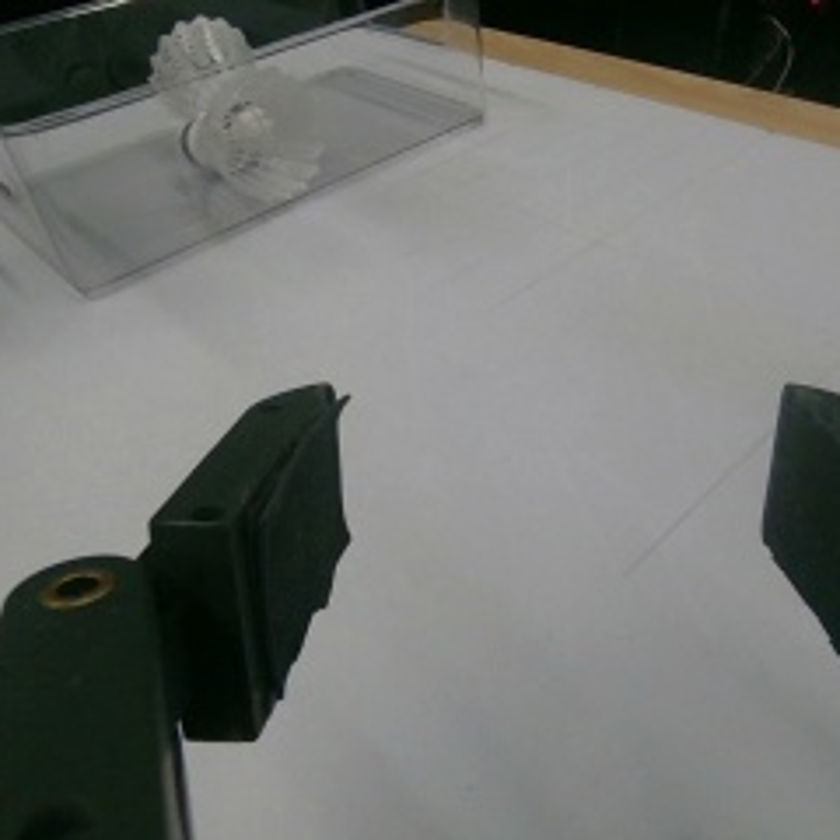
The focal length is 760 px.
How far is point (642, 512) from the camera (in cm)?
22.6
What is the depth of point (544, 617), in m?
0.202
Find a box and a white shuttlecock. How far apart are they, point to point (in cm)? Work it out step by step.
Box: at (96, 162), depth ≈ 30.4 cm
White shuttlecock: at (253, 134), depth ≈ 34.6 cm
Offset across the image ≈ 5.7 cm
Depth offset = 34.6 − 30.4 = 4.2 cm
Total distance = √(offset across the image² + depth offset²) = √(5.7² + 4.2²) = 7.1 cm
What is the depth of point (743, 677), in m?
0.185
